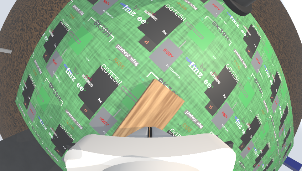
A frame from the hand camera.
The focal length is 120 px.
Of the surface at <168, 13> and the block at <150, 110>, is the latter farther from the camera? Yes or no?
no
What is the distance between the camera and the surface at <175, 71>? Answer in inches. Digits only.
7
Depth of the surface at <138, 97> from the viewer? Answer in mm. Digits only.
177
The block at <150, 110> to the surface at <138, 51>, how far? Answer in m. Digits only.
0.09
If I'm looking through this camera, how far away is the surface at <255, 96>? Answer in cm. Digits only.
18
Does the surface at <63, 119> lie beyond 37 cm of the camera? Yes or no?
no
